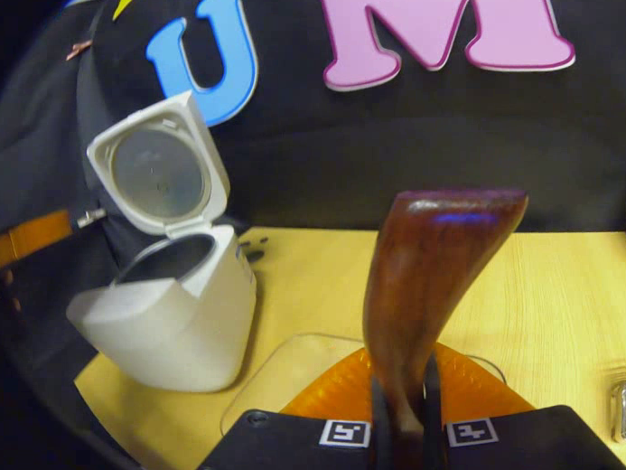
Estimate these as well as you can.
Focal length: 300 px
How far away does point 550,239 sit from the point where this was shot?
41.8 centimetres.

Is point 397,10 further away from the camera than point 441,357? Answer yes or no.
Yes.

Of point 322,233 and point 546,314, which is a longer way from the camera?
Point 322,233.

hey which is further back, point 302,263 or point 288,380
Point 302,263.

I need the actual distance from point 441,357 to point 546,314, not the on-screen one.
31.7 centimetres.

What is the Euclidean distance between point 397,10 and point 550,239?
53.2 centimetres.

